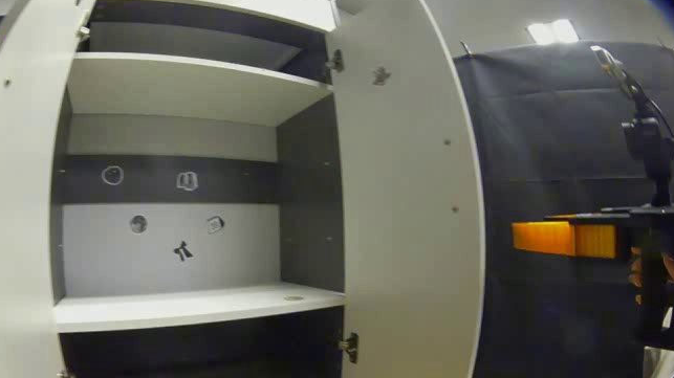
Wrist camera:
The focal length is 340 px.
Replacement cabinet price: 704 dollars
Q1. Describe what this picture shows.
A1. An open white cabinet with shelves and a few small stickers or drawings inside stands beside a dark curtain, with a gripper with orange fingers at the right.

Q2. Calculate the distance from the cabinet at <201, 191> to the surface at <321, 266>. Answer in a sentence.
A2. Going straight from the cabinet at <201, 191> to the surface at <321, 266> covers 32.8 cm.

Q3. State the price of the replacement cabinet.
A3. 704 dollars

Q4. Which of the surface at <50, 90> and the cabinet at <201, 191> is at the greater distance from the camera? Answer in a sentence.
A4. From the camera's viewpoint, the farther of the surface at <50, 90> and the cabinet at <201, 191> is the cabinet at <201, 191>.

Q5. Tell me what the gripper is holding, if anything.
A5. Nothing; it's empty.

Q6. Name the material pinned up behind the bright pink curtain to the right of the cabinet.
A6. The curtain is dark, not pink; what's behind it isn't visible.

